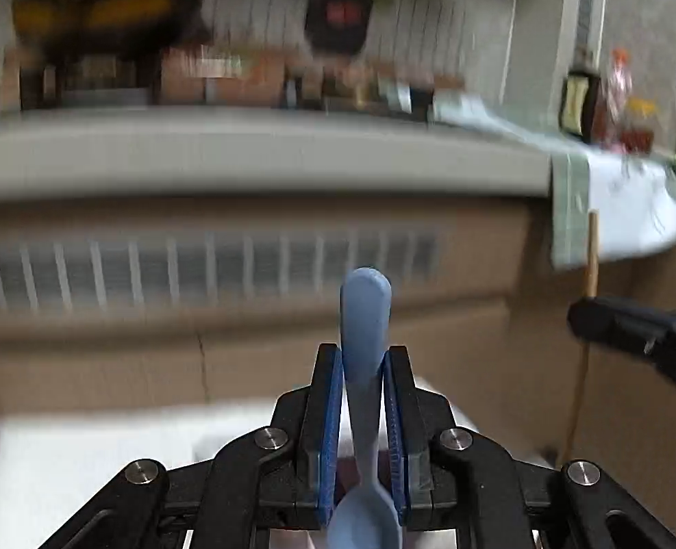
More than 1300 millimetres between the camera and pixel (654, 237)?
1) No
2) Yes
1
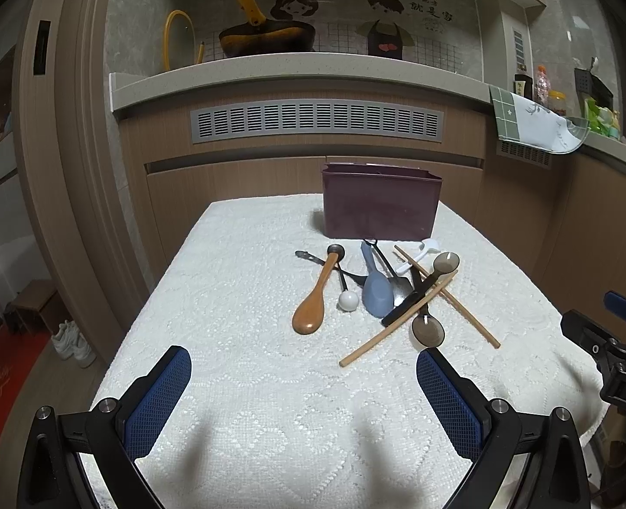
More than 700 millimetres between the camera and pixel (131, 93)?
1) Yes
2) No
2
